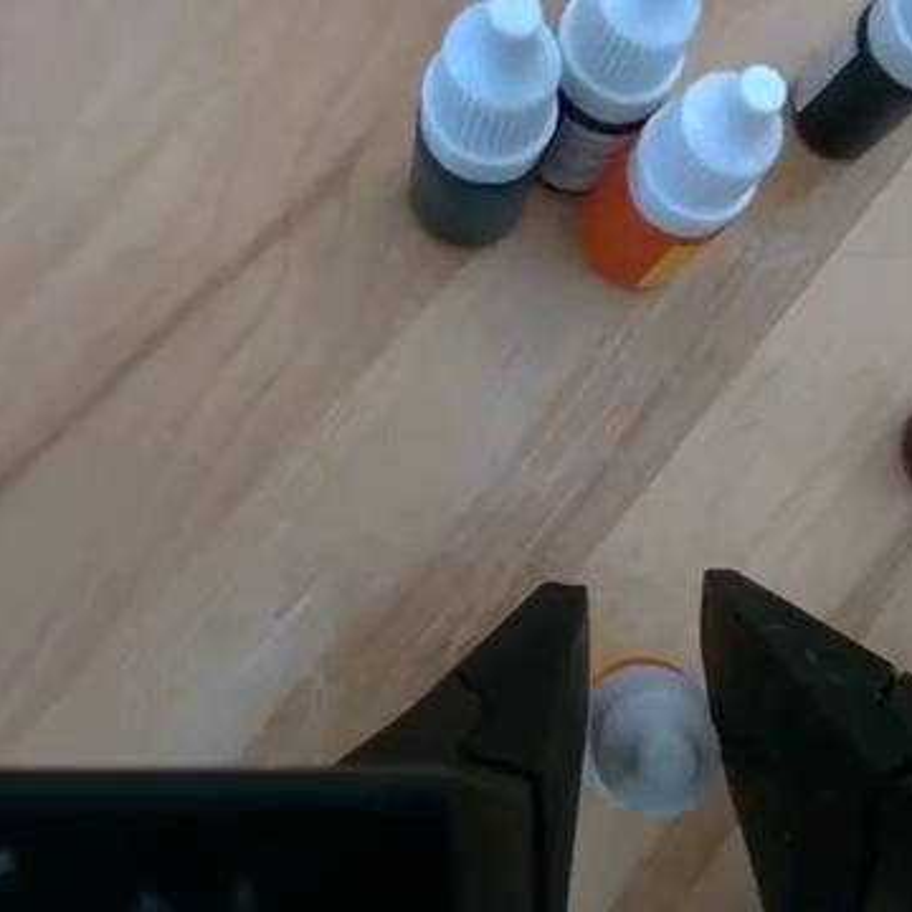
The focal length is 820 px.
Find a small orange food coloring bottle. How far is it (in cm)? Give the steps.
Position in the image: (644, 743)
Edge pixels: (653, 659), (653, 814)
Apparent size = 814 - 659 = 155 px
Actual size ~ 1.9 cm
Distance = focal length * actual size / apparent size = 820 * 1.9 / 155 = 10.1 cm
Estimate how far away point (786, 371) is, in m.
0.147
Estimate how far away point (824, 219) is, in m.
0.152
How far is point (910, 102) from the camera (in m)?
0.134
